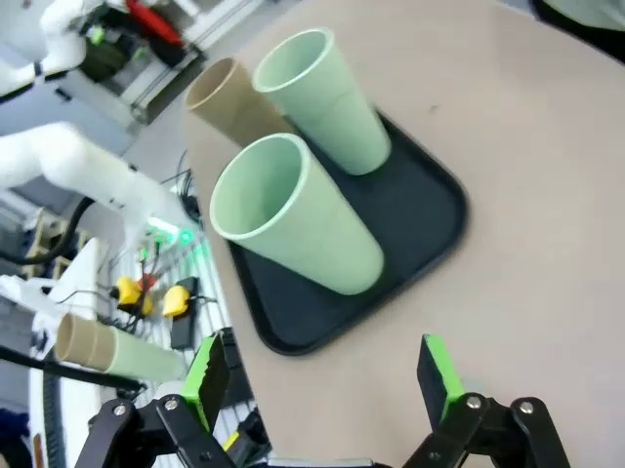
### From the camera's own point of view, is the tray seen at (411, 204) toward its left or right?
right

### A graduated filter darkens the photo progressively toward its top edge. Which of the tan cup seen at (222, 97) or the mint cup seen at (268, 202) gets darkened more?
the tan cup

